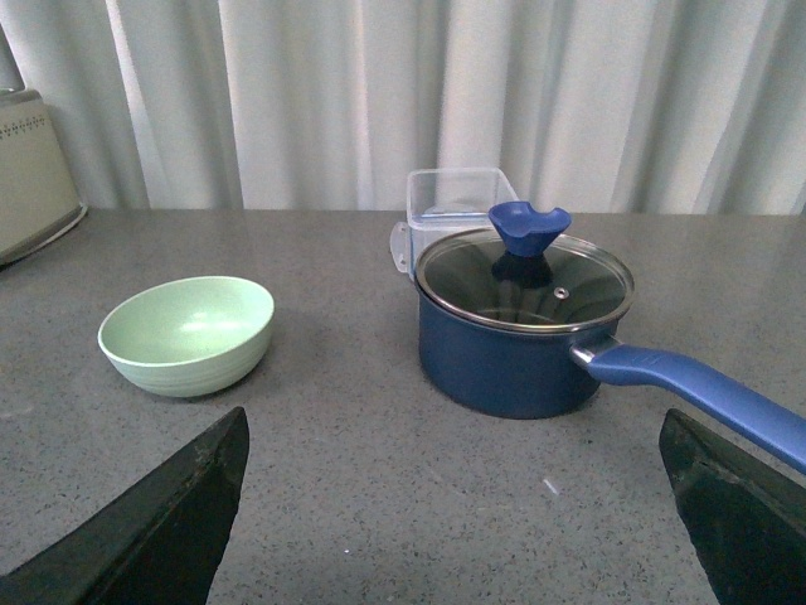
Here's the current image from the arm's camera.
Q: From the tips of the fingers, how far forward along the approach axis is the green bowl seen at (189,337) in meters? Use a full sentence.
A: The green bowl seen at (189,337) lies ahead of the gripper tips, along the gripper axis, by 0.31m.
Q: From the tips of the fingers, how far forward along the approach axis is the pot seen at (535,343) in meters? Use a full sentence.
A: The pot seen at (535,343) lies ahead of the gripper tips, along the gripper axis, by 0.21m.
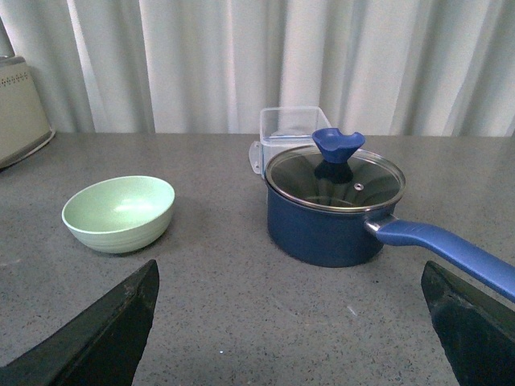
Q: From the tips of the fingers, how far forward along the approach axis is the pot seen at (314,224) in meters? Use a full sentence.
A: The pot seen at (314,224) lies ahead of the gripper tips, along the gripper axis, by 0.21m.
Q: From the tips of the fingers, how far forward along the approach axis is the green bowl seen at (118,215) in meters? Use a full sentence.
A: The green bowl seen at (118,215) lies ahead of the gripper tips, along the gripper axis, by 0.31m.
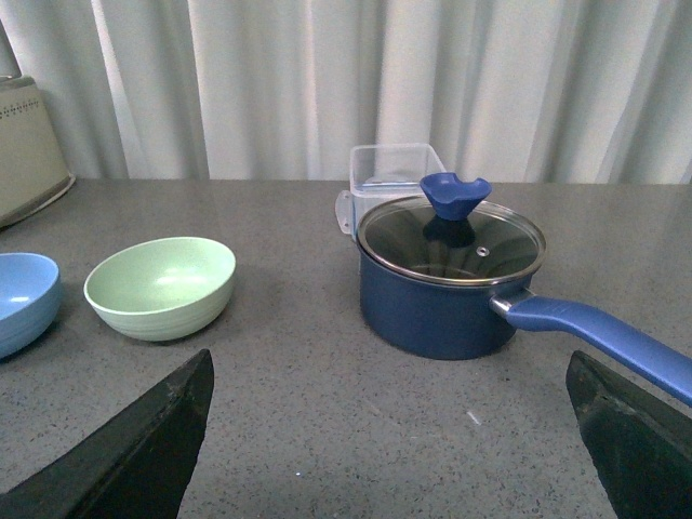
Q: From the tips of the fingers, how far forward along the approach axis is the green bowl seen at (162,289) in meters? Use a full sentence.
A: The green bowl seen at (162,289) lies ahead of the gripper tips, along the gripper axis, by 0.31m.
